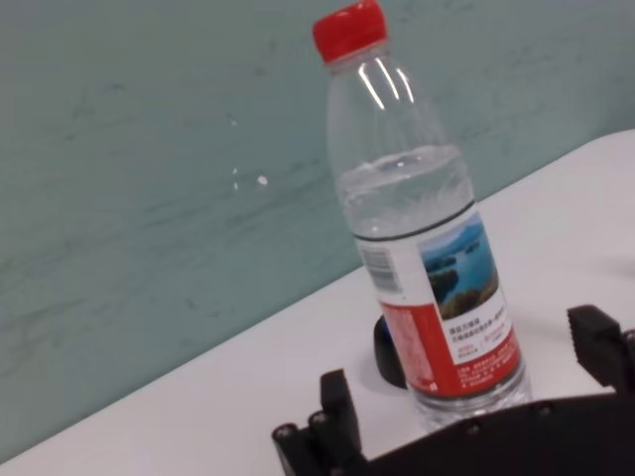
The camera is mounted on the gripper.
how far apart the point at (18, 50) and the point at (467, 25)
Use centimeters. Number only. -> 44.2
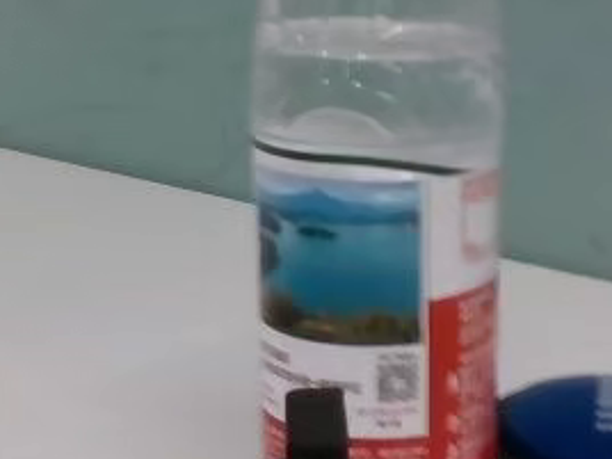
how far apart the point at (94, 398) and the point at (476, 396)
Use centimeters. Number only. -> 20.3
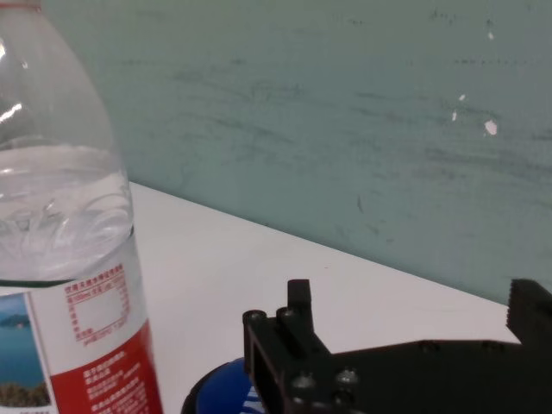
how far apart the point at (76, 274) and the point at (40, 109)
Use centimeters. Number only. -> 5.2
